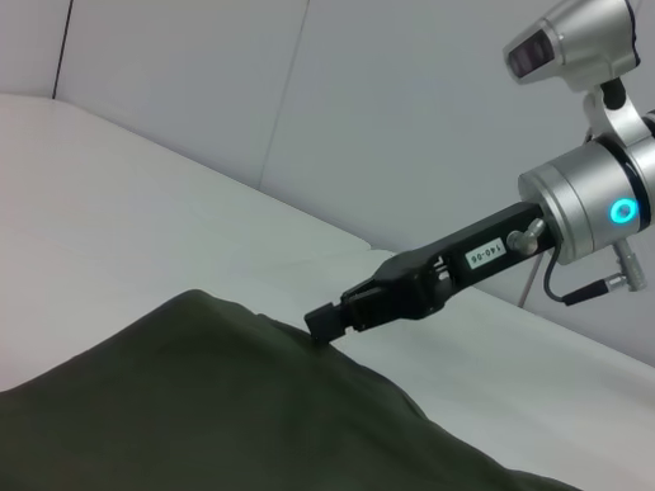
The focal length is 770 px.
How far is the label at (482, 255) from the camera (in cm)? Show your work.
Physical span ≈ 2.4 cm
Endpoints: (467, 263), (504, 245)
Apparent span = √((504 − 467)² + (263 − 245)²) = 41 px
Distance from the camera = focal length × physical span ÷ apparent span = 770 × 2.4 ÷ 41 = 45.1 cm
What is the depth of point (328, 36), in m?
0.971
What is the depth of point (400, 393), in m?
0.543
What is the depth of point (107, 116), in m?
1.155
